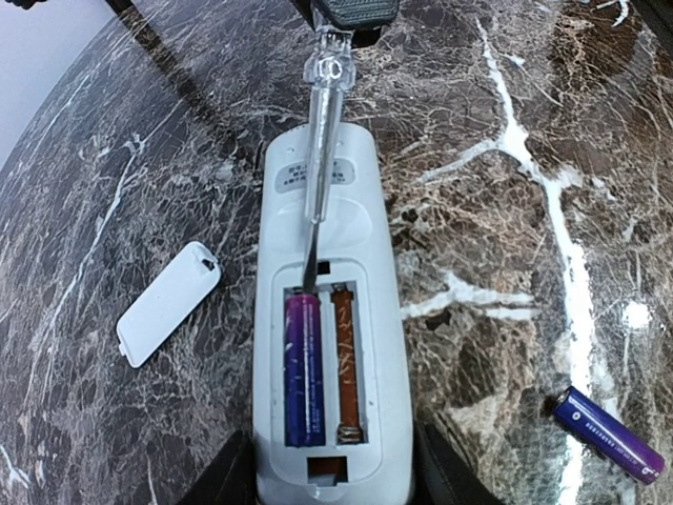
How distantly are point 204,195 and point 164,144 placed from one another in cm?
6.6

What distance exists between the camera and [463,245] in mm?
118

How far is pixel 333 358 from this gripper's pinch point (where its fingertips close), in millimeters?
26

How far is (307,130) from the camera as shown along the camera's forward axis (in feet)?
0.446

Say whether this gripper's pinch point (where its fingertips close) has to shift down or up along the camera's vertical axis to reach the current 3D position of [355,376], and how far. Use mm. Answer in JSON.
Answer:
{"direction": "up", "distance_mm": 22}

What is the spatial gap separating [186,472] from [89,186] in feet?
0.671

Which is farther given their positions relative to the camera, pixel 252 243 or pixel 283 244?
pixel 252 243

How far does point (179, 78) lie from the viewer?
0.239m

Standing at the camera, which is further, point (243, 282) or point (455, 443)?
point (243, 282)

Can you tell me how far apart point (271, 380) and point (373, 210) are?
0.061 m

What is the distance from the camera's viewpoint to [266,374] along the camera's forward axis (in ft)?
0.307

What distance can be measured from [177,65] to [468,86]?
0.755ft

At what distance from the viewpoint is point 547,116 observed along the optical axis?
0.127 meters

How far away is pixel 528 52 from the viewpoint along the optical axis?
0.146 m

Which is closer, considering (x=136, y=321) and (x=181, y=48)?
(x=136, y=321)

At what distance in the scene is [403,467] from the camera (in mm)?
79

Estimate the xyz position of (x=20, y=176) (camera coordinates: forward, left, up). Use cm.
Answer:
(30.2, 35.1, 8.9)

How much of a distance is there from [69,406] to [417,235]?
0.188 metres

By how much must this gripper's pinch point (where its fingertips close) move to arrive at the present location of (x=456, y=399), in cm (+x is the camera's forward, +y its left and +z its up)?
(0.6, -3.6, 1.0)

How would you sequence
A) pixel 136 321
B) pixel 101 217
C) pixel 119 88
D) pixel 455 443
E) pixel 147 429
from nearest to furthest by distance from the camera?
pixel 455 443
pixel 147 429
pixel 136 321
pixel 101 217
pixel 119 88

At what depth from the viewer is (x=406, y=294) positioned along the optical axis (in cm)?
11.7

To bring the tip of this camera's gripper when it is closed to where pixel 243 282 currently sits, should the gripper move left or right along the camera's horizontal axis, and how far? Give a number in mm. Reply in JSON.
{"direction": "left", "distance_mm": 36}

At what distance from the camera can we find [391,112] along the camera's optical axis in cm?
15.3

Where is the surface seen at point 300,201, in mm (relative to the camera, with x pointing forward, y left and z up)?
(118, 9, 17)

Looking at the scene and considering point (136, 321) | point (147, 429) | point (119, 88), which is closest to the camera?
point (147, 429)

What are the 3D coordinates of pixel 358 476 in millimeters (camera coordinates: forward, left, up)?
(77, -7, -54)
